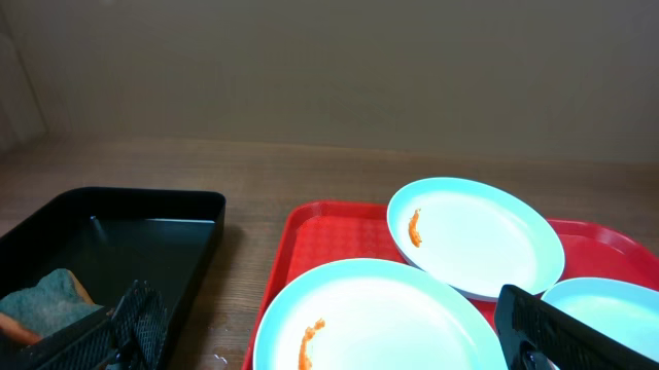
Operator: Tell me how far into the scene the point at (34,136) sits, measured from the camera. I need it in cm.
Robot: 60.5 centimetres
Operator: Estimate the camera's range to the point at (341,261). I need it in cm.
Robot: 31.7 centimetres
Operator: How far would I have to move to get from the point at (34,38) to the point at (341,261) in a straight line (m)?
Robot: 0.632 metres
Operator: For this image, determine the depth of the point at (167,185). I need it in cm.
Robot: 47.3 centimetres
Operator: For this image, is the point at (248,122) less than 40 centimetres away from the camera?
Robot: no
